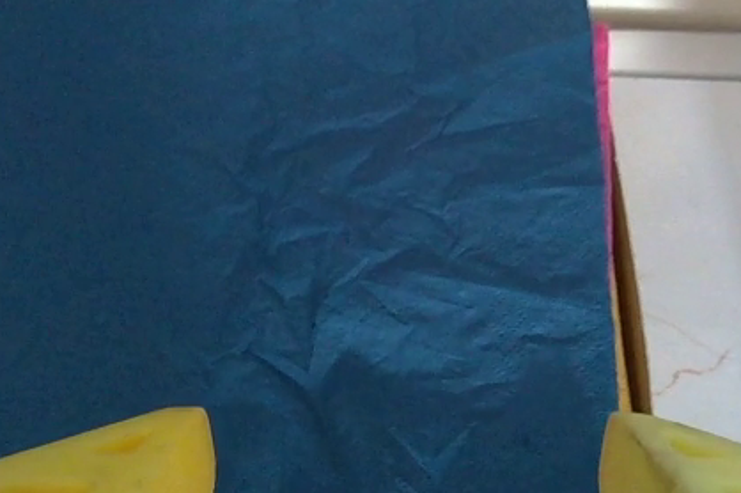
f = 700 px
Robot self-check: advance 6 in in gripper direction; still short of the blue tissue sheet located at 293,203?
no
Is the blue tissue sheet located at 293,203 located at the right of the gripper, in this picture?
no
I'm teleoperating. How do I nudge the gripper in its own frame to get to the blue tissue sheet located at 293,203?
1.4 in left, 1.0 in down, 4.7 in forward
